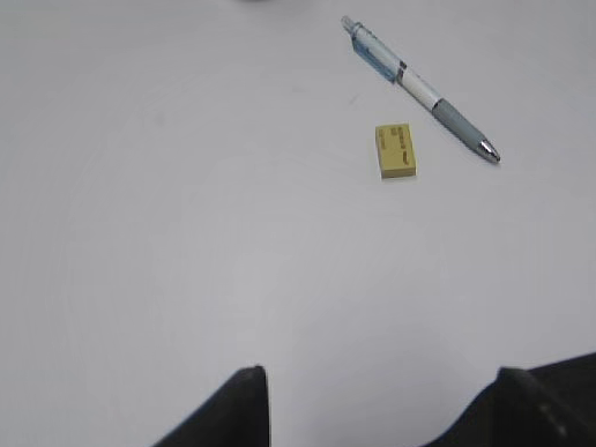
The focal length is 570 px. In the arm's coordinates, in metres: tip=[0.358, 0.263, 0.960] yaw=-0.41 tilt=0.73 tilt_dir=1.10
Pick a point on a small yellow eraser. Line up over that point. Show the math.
Small yellow eraser: pixel (395, 153)
Spot straight below the gripper: (351, 445)
Error right in the image: about 0.023 m
Error up in the image: about 0.173 m
Image right, in the arm's axes = (cos(yaw), sin(yaw)) = (cos(-0.41), sin(-0.41)) = (0.917, -0.399)
Image up, in the arm's axes = (-sin(yaw), cos(yaw)) = (0.399, 0.917)
Move = error right * image right + error up * image up = 0.023 * (0.917, -0.399) + 0.173 * (0.399, 0.917) = (0.090, 0.149) m
Goal = tip + move = (0.358, 0.263) + (0.090, 0.149) = (0.448, 0.412) m
Distance to move = sqrt(0.090^2 + 0.149^2) = 0.174 m
Already lined up (within 0.02 m)? 0.174 >= 0.02, so no
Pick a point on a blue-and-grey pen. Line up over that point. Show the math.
Blue-and-grey pen: pixel (417, 88)
Spot straight below the gripper: (351, 445)
Error right in the image: about 0.039 m
Error up in the image: about 0.224 m
Image right, in the arm's axes = (cos(yaw), sin(yaw)) = (cos(-0.41), sin(-0.41)) = (0.917, -0.399)
Image up, in the arm's axes = (-sin(yaw), cos(yaw)) = (0.399, 0.917)
Move = error right * image right + error up * image up = 0.039 * (0.917, -0.399) + 0.224 * (0.399, 0.917) = (0.125, 0.190) m
Goal = tip + move = (0.358, 0.263) + (0.125, 0.190) = (0.483, 0.453) m
Distance to move = sqrt(0.125^2 + 0.190^2) = 0.227 m
Already lined up (within 0.02 m)? 0.227 >= 0.02, so no
